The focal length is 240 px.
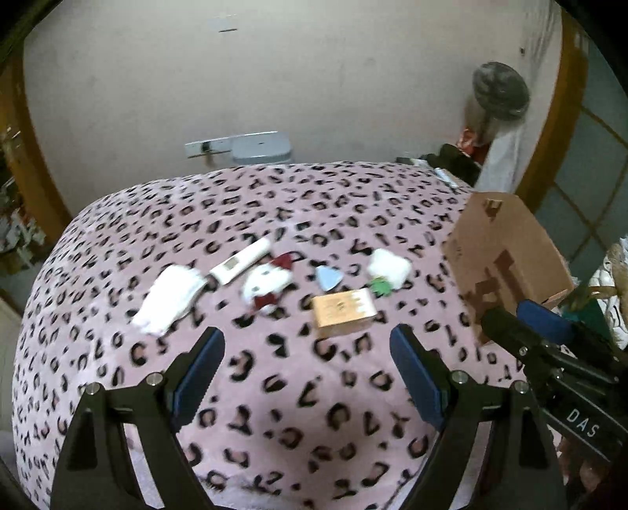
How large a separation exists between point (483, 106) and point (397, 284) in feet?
4.172

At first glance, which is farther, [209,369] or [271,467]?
[271,467]

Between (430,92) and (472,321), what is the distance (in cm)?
131.8

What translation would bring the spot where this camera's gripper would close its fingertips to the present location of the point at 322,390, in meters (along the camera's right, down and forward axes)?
(0.019, 0.130, 0.150)

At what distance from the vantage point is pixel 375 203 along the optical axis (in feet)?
1.794

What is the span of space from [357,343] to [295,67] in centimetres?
118.3

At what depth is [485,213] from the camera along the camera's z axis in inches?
11.80

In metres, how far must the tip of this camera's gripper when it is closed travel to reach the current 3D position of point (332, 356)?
0.207

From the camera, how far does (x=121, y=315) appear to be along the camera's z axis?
31.5 cm

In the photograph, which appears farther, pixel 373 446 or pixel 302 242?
pixel 302 242

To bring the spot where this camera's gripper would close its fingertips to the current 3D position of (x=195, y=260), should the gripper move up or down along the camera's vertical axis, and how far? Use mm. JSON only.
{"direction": "up", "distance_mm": 40}

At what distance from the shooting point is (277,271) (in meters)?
0.350

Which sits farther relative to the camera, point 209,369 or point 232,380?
point 232,380

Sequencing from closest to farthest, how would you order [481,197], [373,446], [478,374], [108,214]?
[373,446] → [478,374] → [481,197] → [108,214]

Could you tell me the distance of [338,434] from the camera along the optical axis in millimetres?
244

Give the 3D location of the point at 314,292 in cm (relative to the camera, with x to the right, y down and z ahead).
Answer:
(1.1, 4.7, 37.9)

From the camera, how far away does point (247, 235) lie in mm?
447

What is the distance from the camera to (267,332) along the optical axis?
33.2 cm

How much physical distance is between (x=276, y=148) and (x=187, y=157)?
57.6 centimetres

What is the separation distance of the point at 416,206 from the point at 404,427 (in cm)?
49.1

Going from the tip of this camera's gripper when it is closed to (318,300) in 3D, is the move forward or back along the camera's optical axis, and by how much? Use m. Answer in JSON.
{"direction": "forward", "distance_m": 0.192}

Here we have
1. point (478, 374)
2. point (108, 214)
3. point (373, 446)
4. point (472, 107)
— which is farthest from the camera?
point (472, 107)

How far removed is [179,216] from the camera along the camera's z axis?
49.4 cm

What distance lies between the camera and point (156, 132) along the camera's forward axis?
97.3 centimetres

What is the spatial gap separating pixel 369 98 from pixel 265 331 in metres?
1.248

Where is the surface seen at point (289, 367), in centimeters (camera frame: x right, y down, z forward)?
(-2.4, 14.0, 30.1)

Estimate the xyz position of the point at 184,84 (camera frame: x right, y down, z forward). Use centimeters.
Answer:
(-59.8, -86.9, 82.1)
